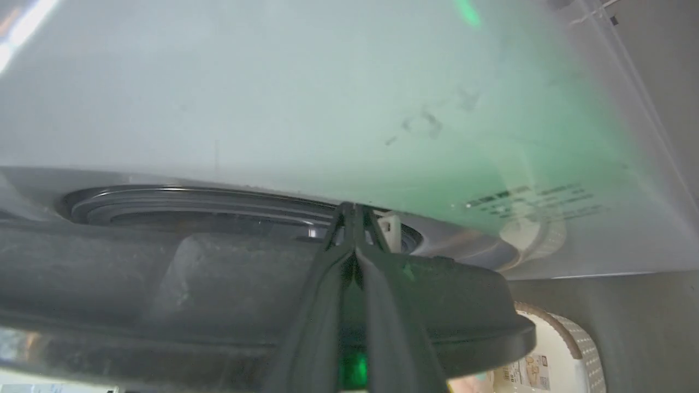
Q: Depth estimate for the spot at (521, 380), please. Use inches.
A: Close to 17.0 inches.
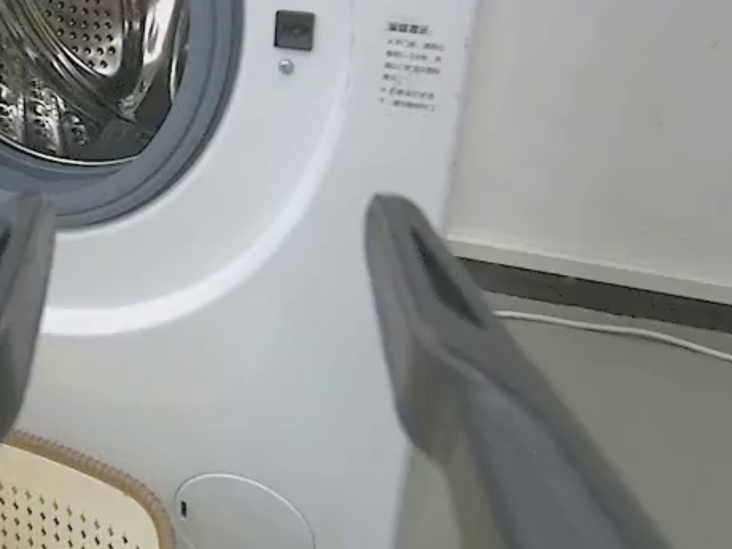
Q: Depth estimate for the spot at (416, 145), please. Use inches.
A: Close to 17.0 inches.
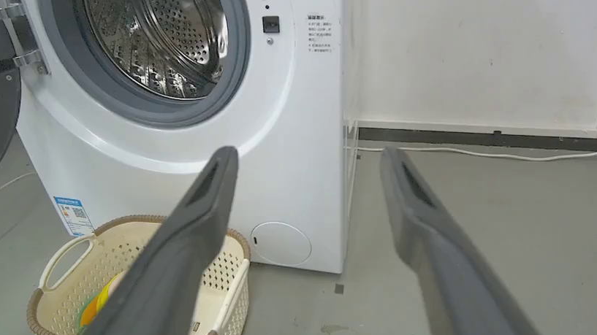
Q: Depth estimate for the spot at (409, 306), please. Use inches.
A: Close to 25.7 inches.
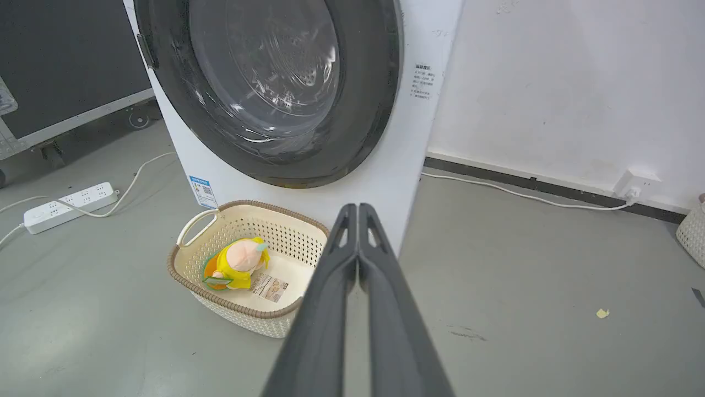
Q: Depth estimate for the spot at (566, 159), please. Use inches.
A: Close to 34.7 inches.
